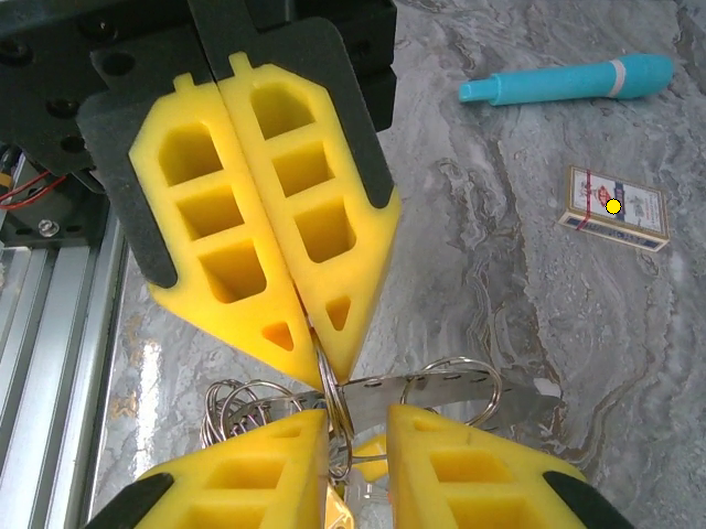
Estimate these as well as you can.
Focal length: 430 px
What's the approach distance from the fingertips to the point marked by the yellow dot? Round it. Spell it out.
Twenty-nine centimetres.
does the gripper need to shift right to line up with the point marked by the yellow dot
Yes.
